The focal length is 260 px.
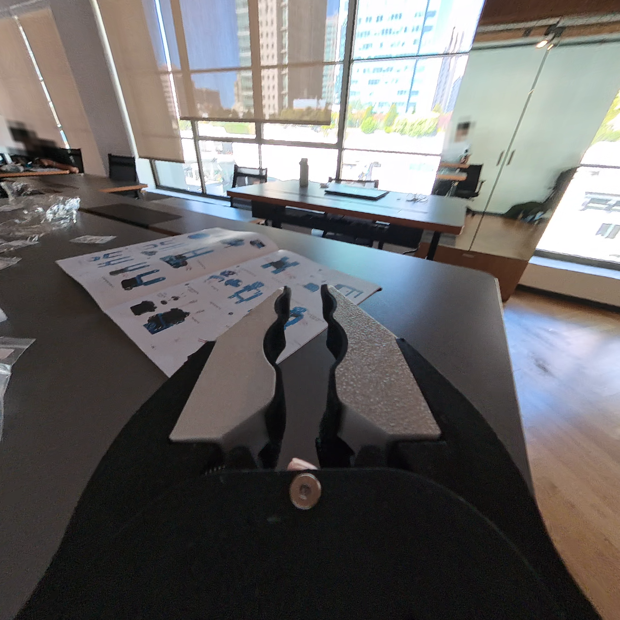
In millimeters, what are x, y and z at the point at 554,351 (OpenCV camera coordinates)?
(1834, 309, 1950)

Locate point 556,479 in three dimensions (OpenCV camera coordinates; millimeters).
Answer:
(1129, 775, 1193)

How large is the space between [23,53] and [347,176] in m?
6.198

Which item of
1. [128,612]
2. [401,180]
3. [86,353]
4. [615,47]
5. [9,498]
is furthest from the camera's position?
[401,180]

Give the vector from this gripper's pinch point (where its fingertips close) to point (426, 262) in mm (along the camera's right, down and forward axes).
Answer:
(217, -75, 327)

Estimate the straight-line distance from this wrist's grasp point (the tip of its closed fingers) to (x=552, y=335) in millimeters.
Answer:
2790

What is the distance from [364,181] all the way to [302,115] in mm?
1703

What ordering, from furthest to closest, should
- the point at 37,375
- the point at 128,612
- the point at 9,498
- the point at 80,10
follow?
1. the point at 80,10
2. the point at 37,375
3. the point at 9,498
4. the point at 128,612

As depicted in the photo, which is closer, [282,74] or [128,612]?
[128,612]

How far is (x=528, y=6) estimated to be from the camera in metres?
1.883

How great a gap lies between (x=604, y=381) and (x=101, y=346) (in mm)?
2641

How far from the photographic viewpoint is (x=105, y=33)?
3719 mm

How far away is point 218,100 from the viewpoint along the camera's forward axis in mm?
3617

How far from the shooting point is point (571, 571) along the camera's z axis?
0.929 meters

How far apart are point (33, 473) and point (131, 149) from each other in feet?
19.209

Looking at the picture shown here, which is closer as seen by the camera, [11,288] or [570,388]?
[11,288]

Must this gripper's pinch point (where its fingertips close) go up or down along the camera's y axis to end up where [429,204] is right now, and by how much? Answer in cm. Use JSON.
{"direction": "up", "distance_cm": 53.1}

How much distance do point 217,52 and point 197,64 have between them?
14.65 inches

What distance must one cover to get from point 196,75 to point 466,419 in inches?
198.87

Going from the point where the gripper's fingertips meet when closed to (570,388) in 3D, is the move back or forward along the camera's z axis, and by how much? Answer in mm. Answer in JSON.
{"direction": "forward", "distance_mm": 1497}

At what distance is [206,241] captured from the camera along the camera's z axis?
480mm

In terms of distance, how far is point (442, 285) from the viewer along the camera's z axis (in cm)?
40.0

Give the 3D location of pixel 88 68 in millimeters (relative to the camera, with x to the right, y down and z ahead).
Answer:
(-3416, -3725, 4009)

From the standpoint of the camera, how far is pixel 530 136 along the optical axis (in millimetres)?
1967

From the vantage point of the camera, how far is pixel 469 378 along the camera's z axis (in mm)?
237

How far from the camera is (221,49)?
329.6 cm

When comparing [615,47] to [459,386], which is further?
[615,47]
